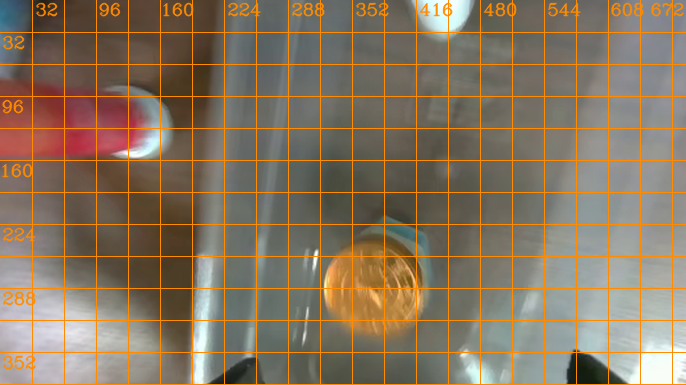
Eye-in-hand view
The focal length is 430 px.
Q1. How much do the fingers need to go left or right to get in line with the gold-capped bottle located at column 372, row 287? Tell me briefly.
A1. Around 1.0 cm to the left.

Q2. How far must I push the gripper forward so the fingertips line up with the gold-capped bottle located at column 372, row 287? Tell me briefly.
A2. 6.9 cm more.

